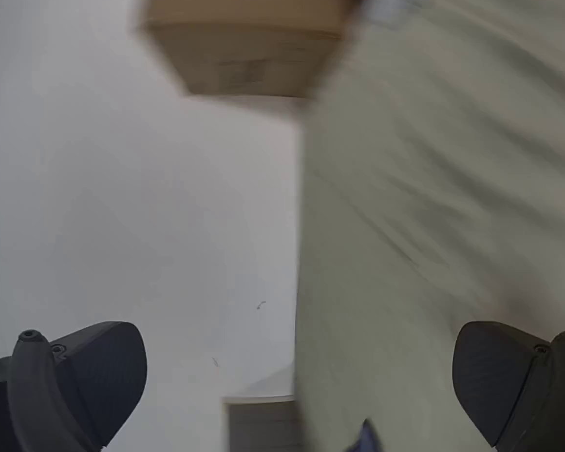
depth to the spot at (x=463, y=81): 23.9 cm
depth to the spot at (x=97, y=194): 104.3 cm
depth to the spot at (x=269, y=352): 129.5 cm
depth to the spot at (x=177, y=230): 112.8 cm
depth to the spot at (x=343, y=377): 67.8 cm
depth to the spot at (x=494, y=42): 17.8 cm
